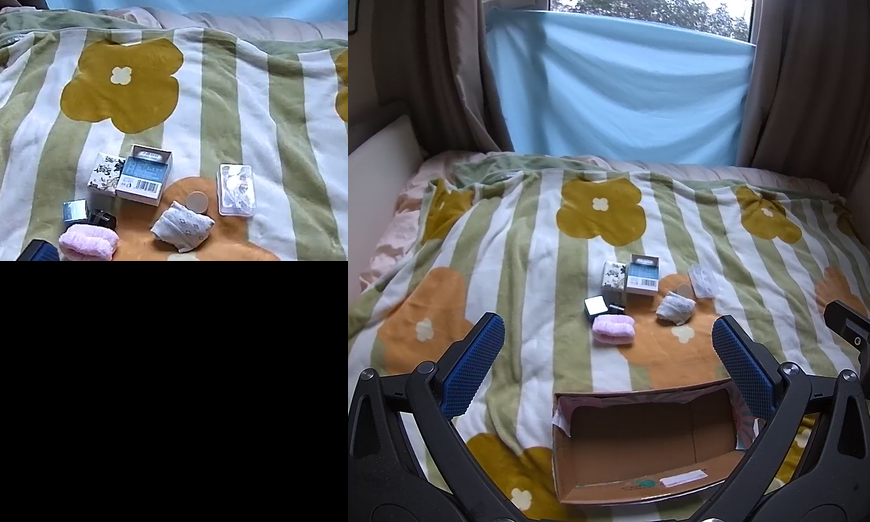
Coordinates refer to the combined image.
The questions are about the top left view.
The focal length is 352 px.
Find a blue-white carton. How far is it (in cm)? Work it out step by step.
Pixel: (143, 175)
Endpoints: (135, 201), (153, 148)
Size in pixels = sqrt((153 - 135)^2 + (201 - 148)^2) = 56 px
True size: about 8.8 cm
Distance from the camera = focal length * true size / size in pixels = 352 * 8.8 / 56 = 55.3 cm
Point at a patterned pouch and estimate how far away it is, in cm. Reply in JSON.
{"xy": [183, 225], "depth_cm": 47.5}
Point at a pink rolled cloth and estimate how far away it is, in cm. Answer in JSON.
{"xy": [89, 245], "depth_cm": 45.1}
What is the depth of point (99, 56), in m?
0.73
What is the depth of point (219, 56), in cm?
74.4
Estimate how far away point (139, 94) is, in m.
0.67
